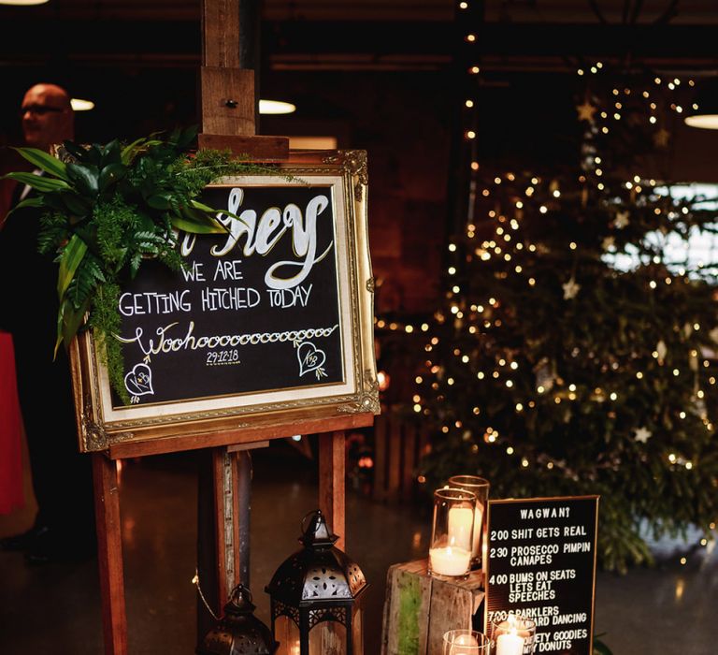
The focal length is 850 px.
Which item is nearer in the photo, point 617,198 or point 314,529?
point 314,529

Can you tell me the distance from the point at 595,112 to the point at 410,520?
232 cm

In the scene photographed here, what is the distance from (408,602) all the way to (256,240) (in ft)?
3.71

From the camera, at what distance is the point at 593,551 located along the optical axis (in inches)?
98.7

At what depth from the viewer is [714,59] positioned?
247 inches

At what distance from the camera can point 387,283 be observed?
7609 mm

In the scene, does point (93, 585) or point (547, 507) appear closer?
point (547, 507)

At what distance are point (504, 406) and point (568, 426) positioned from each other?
1.04ft

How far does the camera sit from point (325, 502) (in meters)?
2.42

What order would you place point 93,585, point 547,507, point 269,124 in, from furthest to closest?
point 269,124, point 93,585, point 547,507

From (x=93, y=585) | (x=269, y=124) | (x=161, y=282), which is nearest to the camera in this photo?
(x=161, y=282)

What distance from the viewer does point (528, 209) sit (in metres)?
4.22

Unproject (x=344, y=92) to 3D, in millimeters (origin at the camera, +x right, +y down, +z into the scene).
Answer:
(-130, -2111, 7664)

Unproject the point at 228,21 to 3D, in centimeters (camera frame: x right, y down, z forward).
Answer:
(-34, -79, 221)

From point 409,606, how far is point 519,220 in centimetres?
231

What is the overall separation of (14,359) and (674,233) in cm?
313

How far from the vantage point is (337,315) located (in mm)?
2346

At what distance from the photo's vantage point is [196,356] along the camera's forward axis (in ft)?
6.98

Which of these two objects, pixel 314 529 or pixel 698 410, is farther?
pixel 698 410

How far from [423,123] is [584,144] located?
3.65 metres

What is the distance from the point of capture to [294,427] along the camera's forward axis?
226 cm

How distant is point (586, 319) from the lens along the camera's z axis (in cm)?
386

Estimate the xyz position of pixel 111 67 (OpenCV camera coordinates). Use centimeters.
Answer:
(-230, -242, 795)
